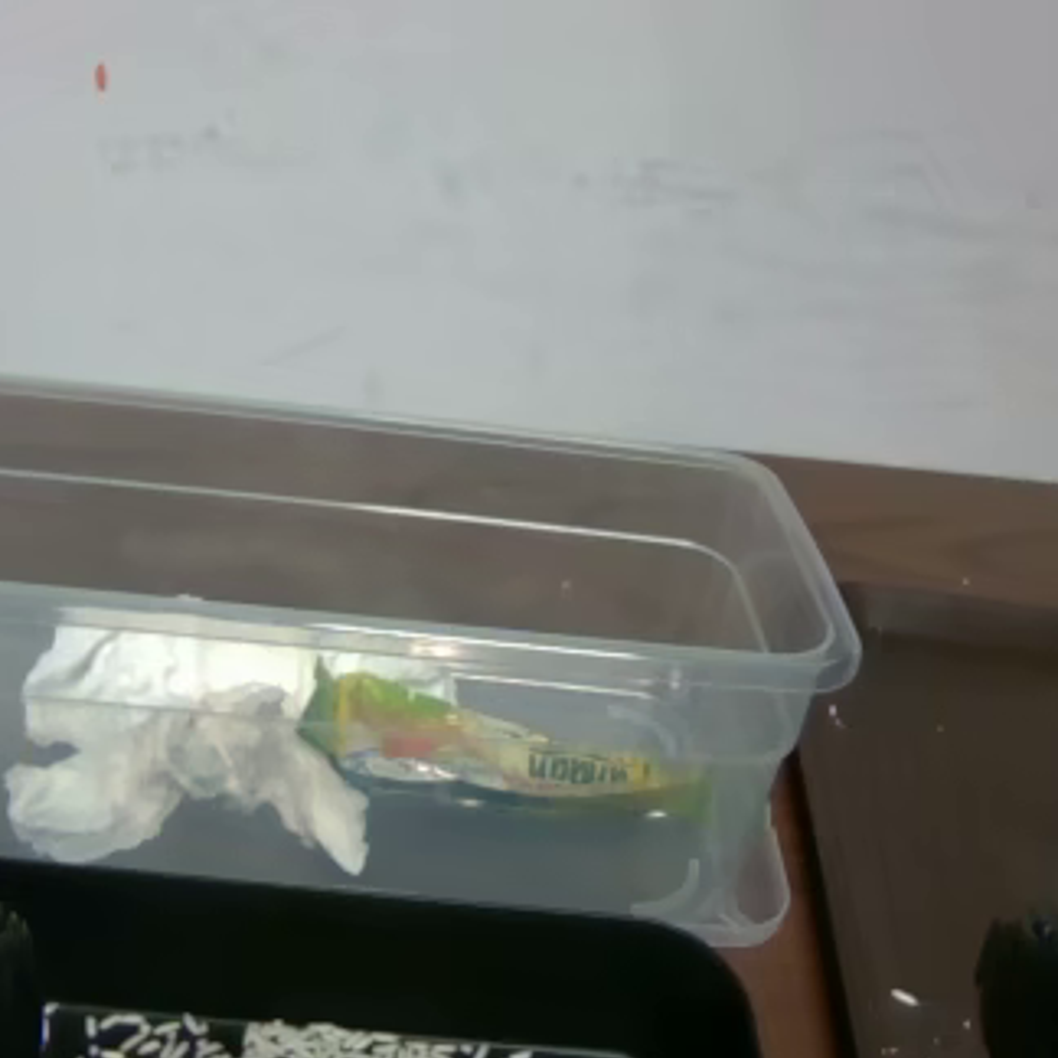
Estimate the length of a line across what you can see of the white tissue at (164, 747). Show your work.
Real span ~ 7.2 cm
Endpoints: (35, 742), (322, 755)
Span in the image = sqrt((322 - 35)**2 + (755 - 742)**2) = 287 px
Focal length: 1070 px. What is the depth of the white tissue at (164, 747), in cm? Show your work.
Depth = focal length * real span / span in the image = 1070 * 7.2 / 287 = 26.8 cm
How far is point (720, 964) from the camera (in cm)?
24.9
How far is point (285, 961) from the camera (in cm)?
26.2
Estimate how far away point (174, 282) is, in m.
0.573
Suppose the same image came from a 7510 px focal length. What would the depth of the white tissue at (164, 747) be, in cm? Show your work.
Depth = focal length * real span / span in the image = 7510 * 7.2 / 287 = 188.4 cm
